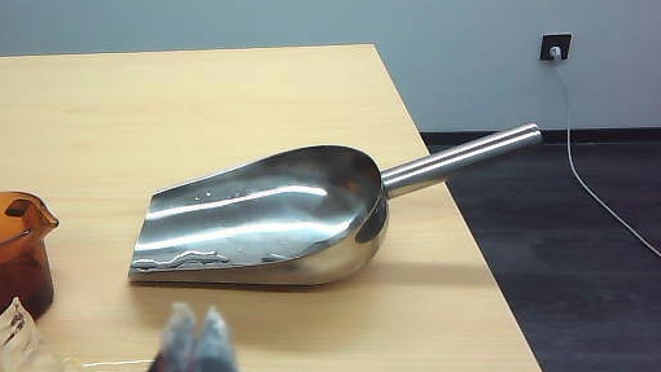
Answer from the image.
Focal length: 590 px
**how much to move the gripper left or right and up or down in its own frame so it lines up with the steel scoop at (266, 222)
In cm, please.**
right: 1.2 cm and down: 19.0 cm

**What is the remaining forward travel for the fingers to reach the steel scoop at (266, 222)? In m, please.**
0.228 m

